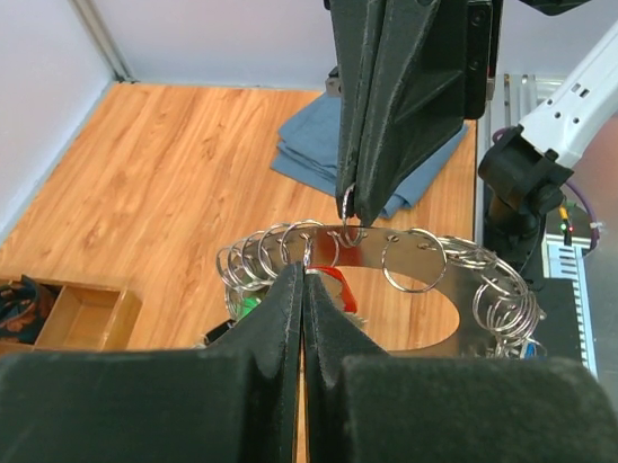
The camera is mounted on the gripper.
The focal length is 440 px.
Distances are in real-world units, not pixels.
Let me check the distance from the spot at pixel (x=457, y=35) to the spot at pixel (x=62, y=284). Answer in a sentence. The segment joining the spot at pixel (x=457, y=35) and the spot at pixel (x=62, y=284) has a length of 57.3 centimetres.
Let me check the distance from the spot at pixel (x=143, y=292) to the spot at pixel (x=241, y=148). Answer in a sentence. The segment joining the spot at pixel (x=143, y=292) and the spot at pixel (x=241, y=148) has a length of 28.5 centimetres.
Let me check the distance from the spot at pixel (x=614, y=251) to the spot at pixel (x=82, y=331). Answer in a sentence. The segment joining the spot at pixel (x=614, y=251) and the spot at pixel (x=82, y=331) has a length of 69.2 centimetres.
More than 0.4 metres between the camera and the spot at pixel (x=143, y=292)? yes
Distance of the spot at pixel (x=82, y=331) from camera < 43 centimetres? no
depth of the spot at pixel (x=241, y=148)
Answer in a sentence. The estimated depth of the spot at pixel (x=241, y=148) from the camera is 73.9 centimetres.
